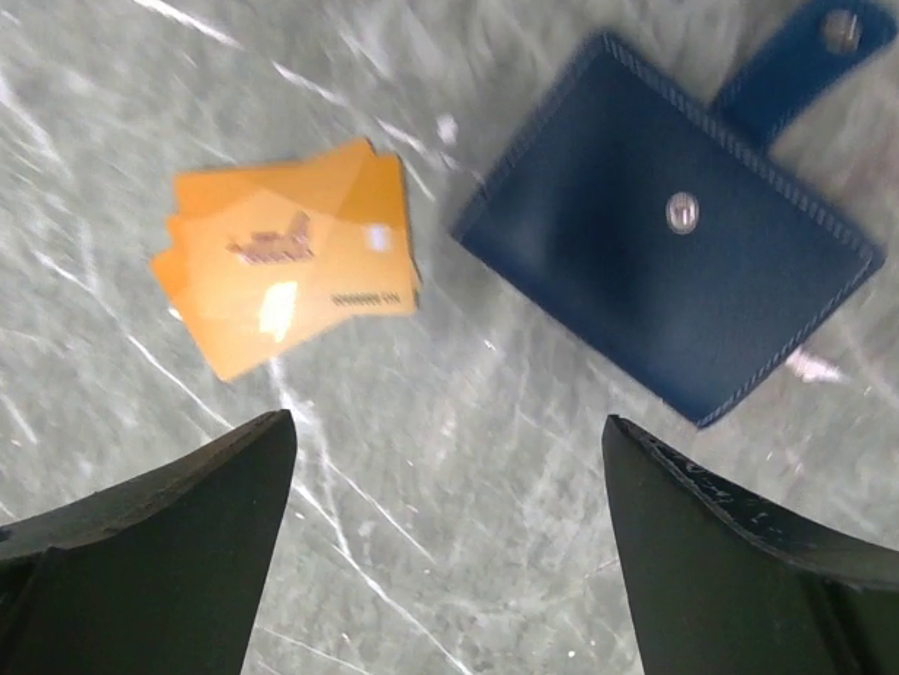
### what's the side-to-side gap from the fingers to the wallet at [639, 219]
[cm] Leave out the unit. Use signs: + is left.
-5.5

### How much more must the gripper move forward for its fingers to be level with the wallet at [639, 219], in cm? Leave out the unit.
7.0

